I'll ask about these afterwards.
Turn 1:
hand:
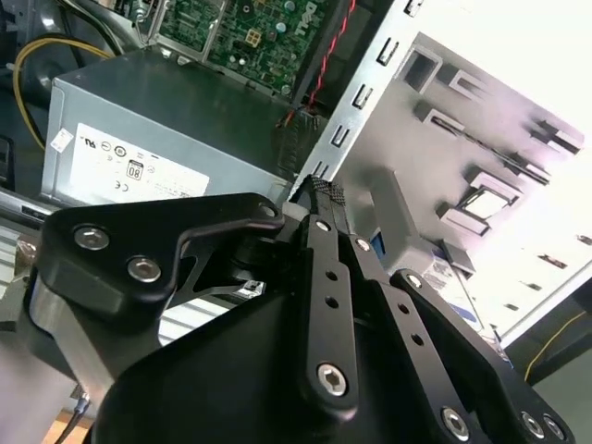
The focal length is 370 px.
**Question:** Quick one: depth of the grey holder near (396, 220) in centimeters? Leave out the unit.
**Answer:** 29.7

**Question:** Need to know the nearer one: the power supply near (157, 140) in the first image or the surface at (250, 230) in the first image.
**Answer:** surface at (250, 230) in the first image

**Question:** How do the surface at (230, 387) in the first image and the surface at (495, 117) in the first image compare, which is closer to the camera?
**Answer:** surface at (230, 387) in the first image

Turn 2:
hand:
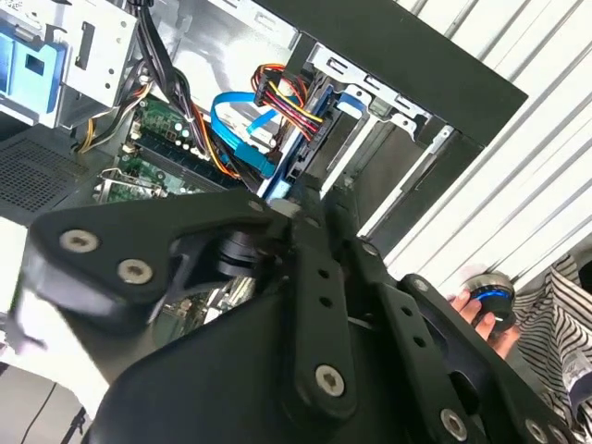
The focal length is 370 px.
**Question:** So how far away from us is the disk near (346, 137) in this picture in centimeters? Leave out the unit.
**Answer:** 24.9

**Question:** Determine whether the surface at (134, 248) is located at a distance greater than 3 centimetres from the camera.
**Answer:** Yes.

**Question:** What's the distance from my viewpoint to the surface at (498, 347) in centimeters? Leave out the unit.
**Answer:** 49.5

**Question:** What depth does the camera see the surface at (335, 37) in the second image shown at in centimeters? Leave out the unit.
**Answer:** 19.8

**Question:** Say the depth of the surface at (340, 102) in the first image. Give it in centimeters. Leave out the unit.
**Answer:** 17.6

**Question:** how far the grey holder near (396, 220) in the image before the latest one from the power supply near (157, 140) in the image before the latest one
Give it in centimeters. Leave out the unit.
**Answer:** 18.9

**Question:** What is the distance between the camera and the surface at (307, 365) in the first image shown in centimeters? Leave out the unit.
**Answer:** 6.6

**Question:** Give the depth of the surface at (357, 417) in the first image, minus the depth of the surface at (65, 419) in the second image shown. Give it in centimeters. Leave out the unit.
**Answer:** -132.4

